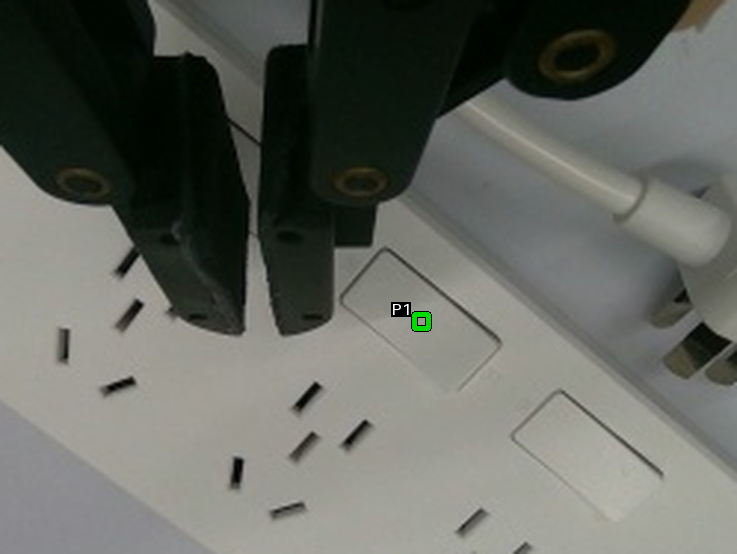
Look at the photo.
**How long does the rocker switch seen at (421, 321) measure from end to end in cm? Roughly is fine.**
approx. 3cm

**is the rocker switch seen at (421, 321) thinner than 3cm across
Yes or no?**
yes

